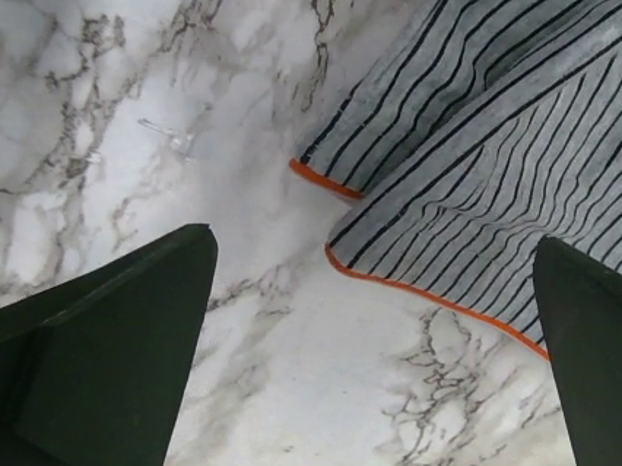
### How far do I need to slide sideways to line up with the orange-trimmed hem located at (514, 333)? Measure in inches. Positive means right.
+2.1

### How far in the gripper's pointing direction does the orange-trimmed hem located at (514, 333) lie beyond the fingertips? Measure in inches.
0.3

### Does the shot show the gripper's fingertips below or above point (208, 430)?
above

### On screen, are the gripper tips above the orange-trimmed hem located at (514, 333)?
yes

